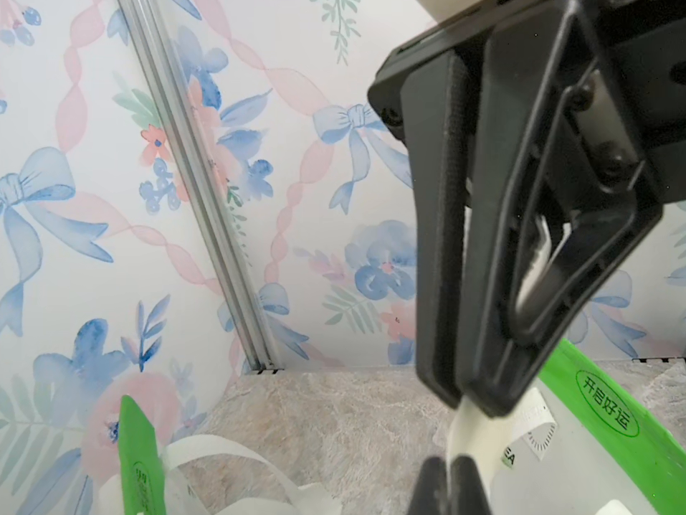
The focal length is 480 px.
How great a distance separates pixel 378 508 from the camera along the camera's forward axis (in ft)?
1.88

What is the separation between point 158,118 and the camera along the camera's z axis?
2.559 feet

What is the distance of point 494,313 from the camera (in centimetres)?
9.2

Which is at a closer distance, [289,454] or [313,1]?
[313,1]

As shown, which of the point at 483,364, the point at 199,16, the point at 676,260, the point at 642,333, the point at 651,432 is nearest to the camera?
the point at 483,364

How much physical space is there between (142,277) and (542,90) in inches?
28.72

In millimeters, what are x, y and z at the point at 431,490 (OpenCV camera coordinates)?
(16, 37, 85)

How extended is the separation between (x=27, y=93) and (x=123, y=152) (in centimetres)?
12.7

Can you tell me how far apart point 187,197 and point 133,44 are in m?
0.22

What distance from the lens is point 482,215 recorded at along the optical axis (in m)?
0.10

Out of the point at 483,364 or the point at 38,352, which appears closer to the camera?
the point at 483,364

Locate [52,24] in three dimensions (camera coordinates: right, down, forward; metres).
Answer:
(-0.340, -0.269, 0.649)

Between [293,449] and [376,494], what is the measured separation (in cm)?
15.2

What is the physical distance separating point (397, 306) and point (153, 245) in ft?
1.21

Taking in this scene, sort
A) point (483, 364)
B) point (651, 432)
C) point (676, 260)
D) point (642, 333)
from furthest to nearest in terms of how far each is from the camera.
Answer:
1. point (642, 333)
2. point (676, 260)
3. point (651, 432)
4. point (483, 364)

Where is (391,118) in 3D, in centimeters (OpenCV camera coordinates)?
(1.7, -4.3, 15.6)

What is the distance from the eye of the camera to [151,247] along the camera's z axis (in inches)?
30.25

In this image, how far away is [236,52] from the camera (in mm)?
720

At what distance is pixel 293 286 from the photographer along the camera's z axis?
0.87m

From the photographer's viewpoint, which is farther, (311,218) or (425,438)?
(311,218)

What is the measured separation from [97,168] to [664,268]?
0.78 m

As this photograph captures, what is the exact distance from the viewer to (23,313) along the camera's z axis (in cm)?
62.3

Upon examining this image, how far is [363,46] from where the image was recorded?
63.9cm
